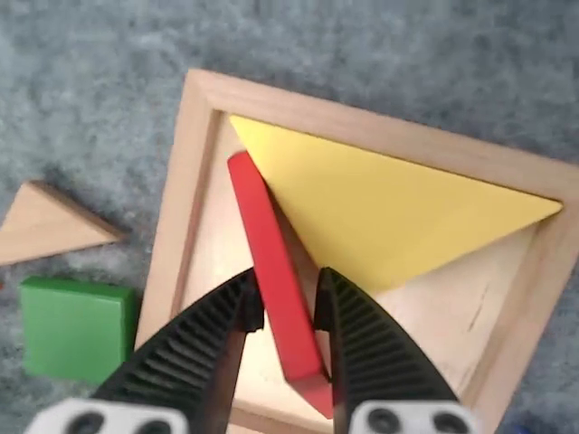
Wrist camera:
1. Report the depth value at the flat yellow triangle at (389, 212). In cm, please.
12.4 centimetres.
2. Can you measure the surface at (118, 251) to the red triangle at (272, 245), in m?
0.064 metres.
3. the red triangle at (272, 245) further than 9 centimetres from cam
Yes.
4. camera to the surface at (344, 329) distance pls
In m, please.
0.098 metres.
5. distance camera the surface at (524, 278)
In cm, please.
13.0 centimetres.
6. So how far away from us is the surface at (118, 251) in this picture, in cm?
14.7 centimetres.
